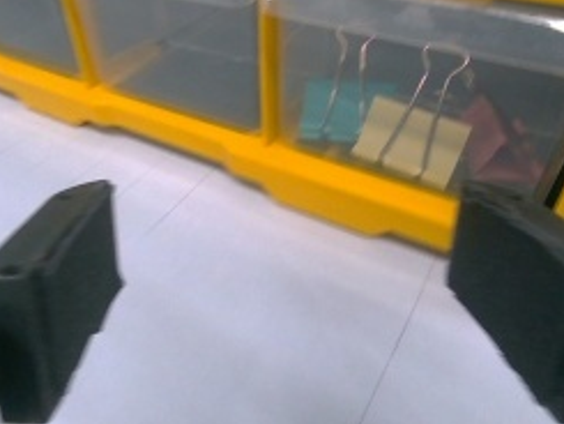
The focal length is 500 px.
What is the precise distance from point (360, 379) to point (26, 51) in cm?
27.0

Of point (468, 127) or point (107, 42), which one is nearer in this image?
point (468, 127)

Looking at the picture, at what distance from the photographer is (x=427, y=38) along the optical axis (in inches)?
6.29

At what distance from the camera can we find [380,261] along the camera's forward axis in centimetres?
21.8

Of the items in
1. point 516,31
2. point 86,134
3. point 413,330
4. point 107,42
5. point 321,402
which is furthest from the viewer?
point 86,134

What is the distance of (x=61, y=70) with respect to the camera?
288mm

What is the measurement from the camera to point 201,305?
20.1 cm

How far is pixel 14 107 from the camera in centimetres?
31.5

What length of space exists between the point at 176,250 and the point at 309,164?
0.233 ft

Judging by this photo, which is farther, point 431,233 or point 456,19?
point 431,233

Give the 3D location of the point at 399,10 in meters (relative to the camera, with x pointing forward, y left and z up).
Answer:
(0.161, -0.037, 0.064)

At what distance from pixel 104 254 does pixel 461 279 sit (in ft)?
0.232

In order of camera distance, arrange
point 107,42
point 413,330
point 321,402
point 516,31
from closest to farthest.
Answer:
1. point 516,31
2. point 321,402
3. point 413,330
4. point 107,42

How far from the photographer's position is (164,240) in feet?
0.746

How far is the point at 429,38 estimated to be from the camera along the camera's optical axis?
0.159m

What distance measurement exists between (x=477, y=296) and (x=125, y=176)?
20.6cm

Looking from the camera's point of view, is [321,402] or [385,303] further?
[385,303]

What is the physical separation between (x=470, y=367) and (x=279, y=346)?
0.221ft

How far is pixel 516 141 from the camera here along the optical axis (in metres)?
0.178

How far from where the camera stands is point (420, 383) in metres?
0.177

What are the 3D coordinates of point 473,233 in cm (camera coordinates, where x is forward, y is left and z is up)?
(9.8, -3.6, -0.4)

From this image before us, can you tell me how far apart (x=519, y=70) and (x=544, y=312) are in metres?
0.107

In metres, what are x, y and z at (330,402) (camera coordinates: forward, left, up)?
(0.172, -0.016, -0.064)
